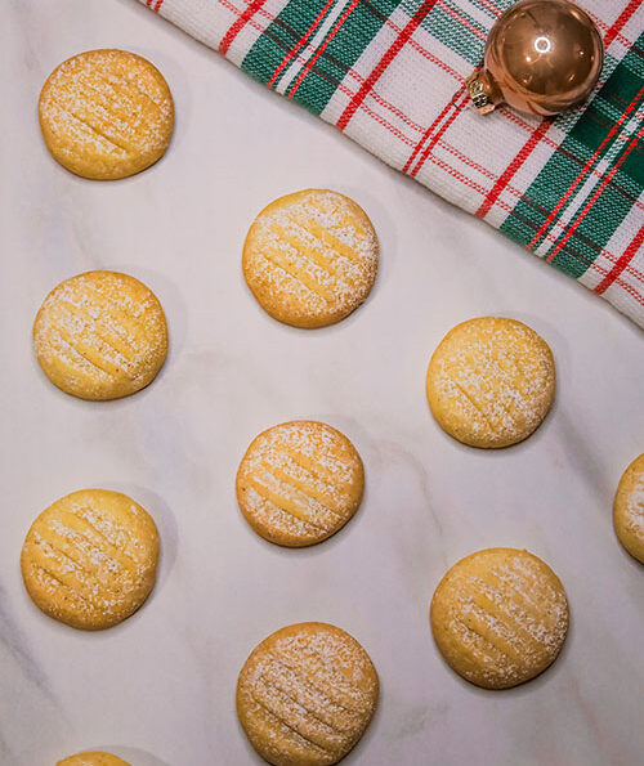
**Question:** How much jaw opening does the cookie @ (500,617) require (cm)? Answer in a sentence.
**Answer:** Side to side, the width of the cookie @ (500,617) is about 4.5 centimeters.

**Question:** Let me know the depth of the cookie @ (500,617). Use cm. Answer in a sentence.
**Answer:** Along the camera's viewing axis, the cookie @ (500,617) is 45.0 centimeters out.

